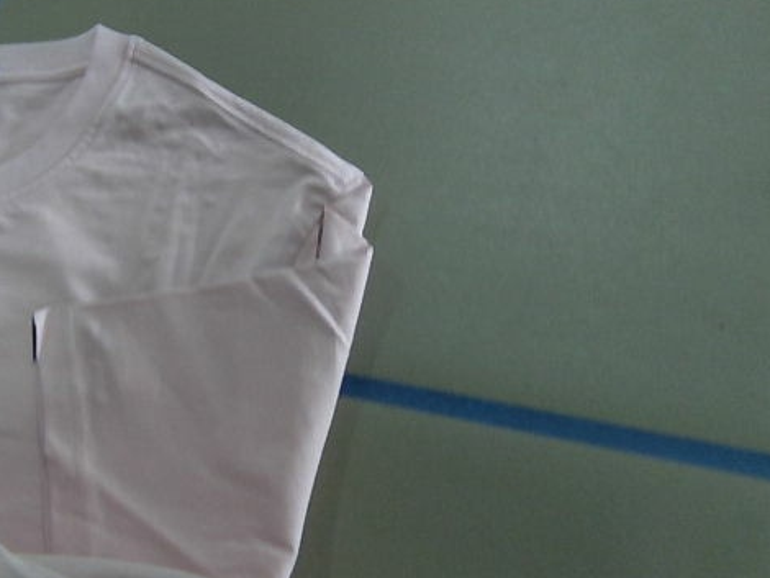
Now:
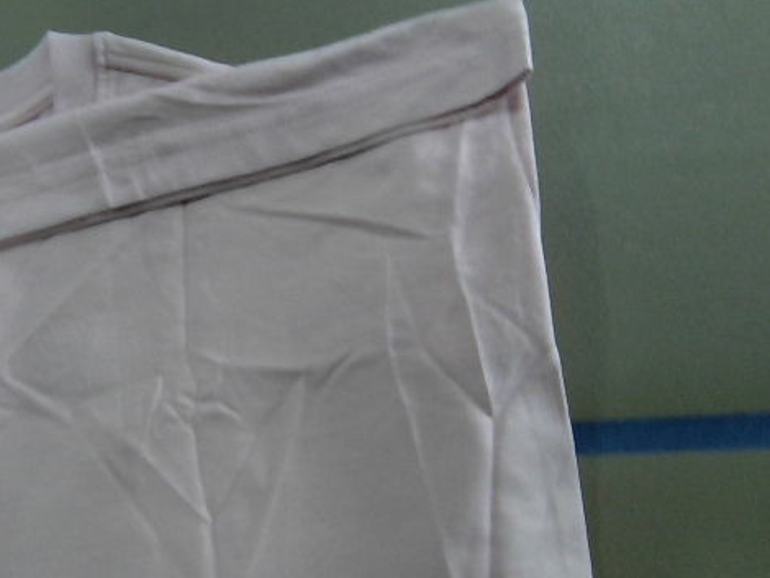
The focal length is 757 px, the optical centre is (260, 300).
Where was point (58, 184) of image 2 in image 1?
[72, 128]
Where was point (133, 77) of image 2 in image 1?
[148, 72]
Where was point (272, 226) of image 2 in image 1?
[215, 197]
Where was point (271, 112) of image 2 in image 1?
[236, 123]
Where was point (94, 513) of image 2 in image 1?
[29, 358]
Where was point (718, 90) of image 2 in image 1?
[520, 190]
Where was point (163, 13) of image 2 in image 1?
[182, 38]
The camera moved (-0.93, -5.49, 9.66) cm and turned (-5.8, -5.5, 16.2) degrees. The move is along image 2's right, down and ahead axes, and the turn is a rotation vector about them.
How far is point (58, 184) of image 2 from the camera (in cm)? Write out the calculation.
Same point in image 1: (72, 128)
Lens distortion: small
Corrected for the turn = (72, 128) rotated by (5.8, 5.5, -16.2) degrees = (92, 101)
Shift in y = 101 - 184 = -83 px
Pixels from centre = 101 - 300 = -199 px
Depth = (focal length * move down - pixels from centre * move ahead) / shift = (757 * (-5.49) - (-199) * 9.66) / (-83) = (-4155.93 - (-1922.34)) / (-83) = -2233.59 / (-83) = 26.9 cm
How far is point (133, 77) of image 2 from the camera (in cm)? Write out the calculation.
Same point in image 1: (148, 72)
Lens distortion: small
Corrected for the turn = (148, 72) rotated by (5.8, 5.5, -16.2) degrees = (147, 22)
Shift in y = 22 - 77 = -55 px
Pixels from centre = 22 - 300 = -278 px
Depth = (focal length * move down - pixels from centre * move ahead) / shift = (757 * (-5.49) - (-278) * 9.66) / (-55) = (-4155.93 - (-2685.48)) / (-55) = -1470.45 / (-55) = 26.7 cm
